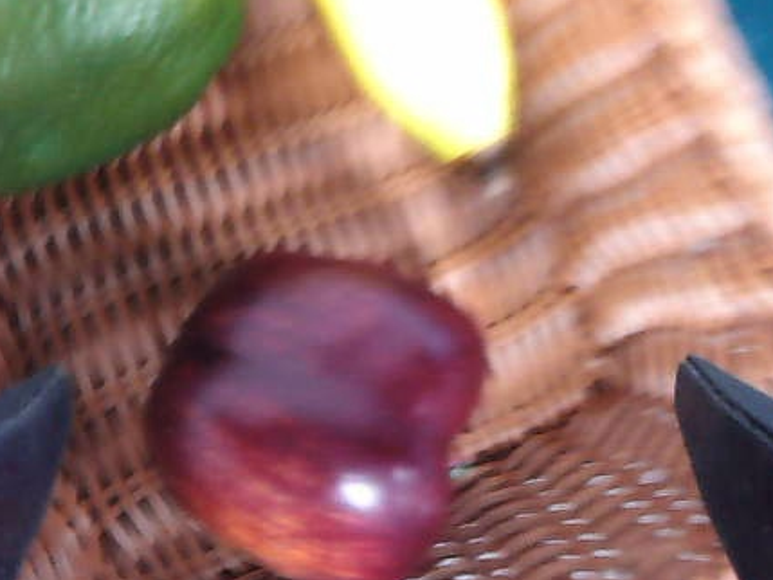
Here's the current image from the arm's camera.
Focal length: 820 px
(1) Turning the picture 90 degrees clockwise into portrait, which half would hold the green fruit @ (36, 33), the top or bottom?
Solution: top
(2) Suppose the picture is reflected across a vertical line. Would the glossy dark maroon plum then sit to the right or left of the green fruit @ (36, 33)?
Solution: left
